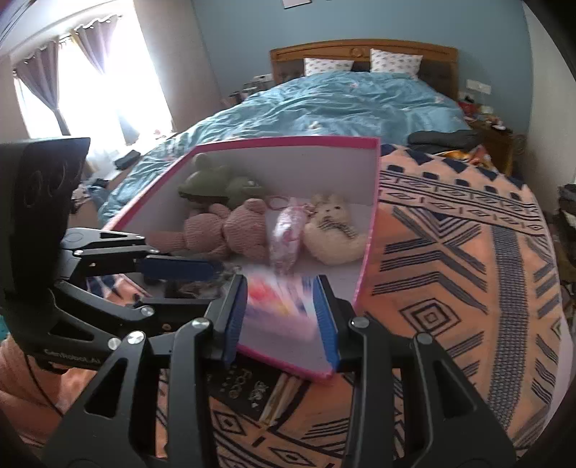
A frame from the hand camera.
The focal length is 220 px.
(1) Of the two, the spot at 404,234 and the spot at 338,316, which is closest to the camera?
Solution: The spot at 338,316
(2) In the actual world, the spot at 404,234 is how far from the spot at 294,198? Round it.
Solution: Around 17 centimetres
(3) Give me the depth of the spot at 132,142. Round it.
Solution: Around 196 centimetres
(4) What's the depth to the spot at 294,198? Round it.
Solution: Around 34 centimetres
